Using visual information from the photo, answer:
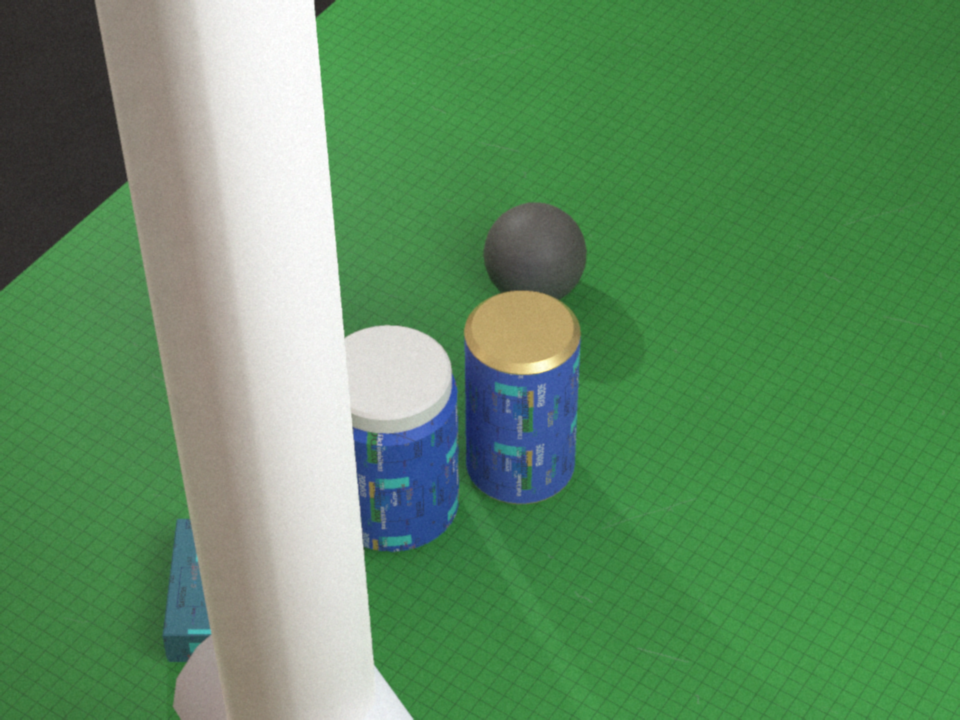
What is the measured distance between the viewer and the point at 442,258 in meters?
1.427

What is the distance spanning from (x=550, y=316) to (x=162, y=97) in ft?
1.884

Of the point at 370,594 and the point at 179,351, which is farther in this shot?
the point at 370,594

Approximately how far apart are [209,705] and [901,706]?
41.6cm

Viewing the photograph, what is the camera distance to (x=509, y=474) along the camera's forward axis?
1256mm

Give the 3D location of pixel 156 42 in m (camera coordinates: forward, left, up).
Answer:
(0.647, 0.098, 0.096)

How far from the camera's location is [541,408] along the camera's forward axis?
1216 millimetres

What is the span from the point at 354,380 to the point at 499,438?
100mm

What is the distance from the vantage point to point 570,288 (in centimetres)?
137.2

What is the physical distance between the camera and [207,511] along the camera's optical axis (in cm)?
82.3

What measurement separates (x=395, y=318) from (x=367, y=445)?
21.9 cm

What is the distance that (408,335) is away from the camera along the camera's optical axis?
3.973 ft

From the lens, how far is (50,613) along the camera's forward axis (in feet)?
4.021

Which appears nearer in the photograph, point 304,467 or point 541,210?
point 304,467

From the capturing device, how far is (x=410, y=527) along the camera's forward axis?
1235 millimetres

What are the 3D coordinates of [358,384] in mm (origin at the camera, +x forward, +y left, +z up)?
(1185, 67, -14)

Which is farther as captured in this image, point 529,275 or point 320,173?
point 529,275
